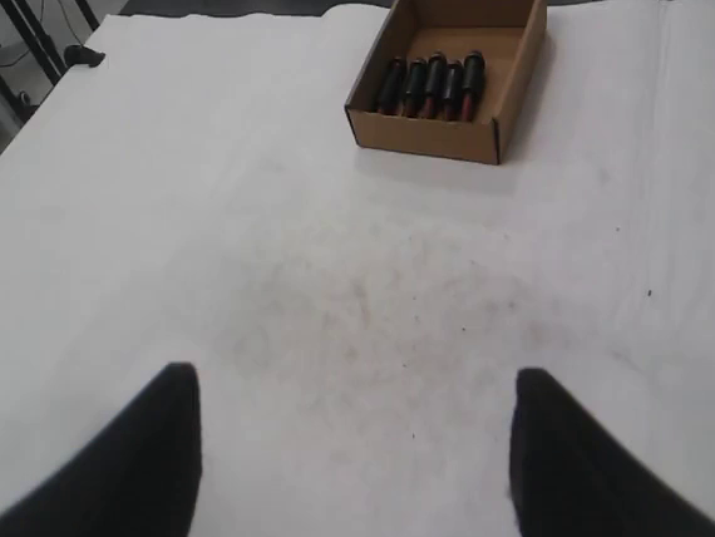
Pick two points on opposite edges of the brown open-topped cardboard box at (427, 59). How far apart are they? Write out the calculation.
Actual size ≈ 13.9 cm
Endpoints: (369, 52), (531, 73)
Size in the image = sqrt((531 - 369)^2 + (73 - 52)^2) = 163 px
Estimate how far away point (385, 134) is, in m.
0.49
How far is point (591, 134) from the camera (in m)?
0.44
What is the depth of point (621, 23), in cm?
50.7
